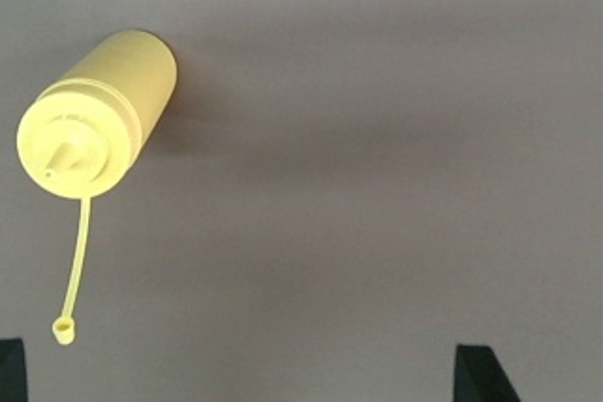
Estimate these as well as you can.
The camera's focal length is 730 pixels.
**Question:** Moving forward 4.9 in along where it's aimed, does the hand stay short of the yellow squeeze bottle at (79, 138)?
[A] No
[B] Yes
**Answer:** [B] Yes

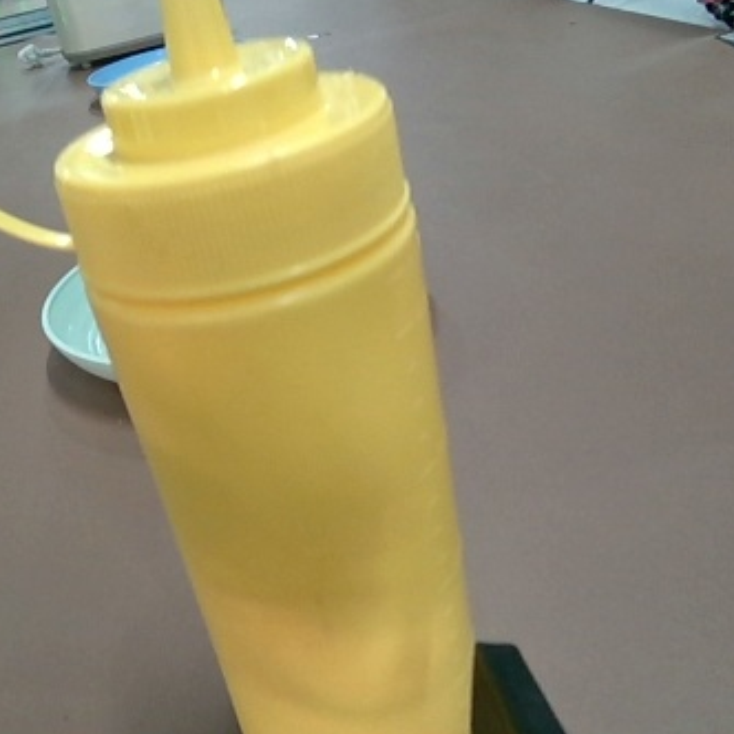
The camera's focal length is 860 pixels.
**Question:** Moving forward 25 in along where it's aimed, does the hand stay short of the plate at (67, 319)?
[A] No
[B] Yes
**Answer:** [A] No

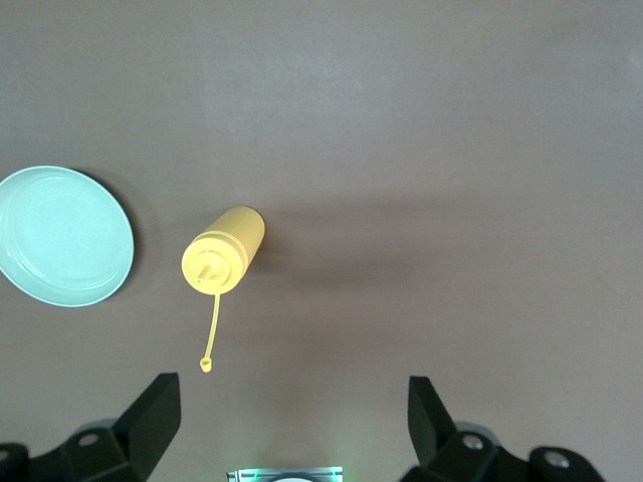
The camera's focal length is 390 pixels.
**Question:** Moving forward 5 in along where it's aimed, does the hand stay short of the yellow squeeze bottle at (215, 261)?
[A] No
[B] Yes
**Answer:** [B] Yes

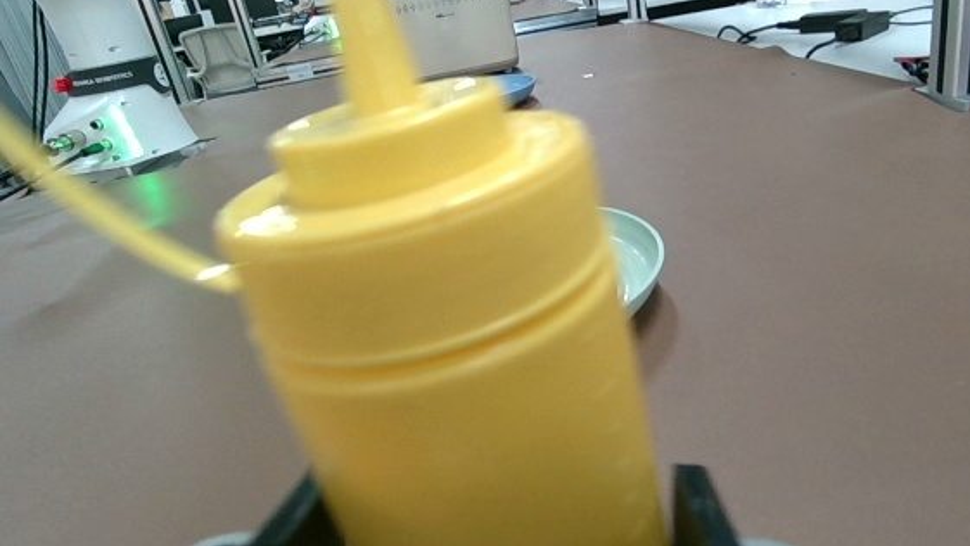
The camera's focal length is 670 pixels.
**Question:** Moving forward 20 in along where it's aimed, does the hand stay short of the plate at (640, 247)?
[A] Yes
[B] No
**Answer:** [B] No

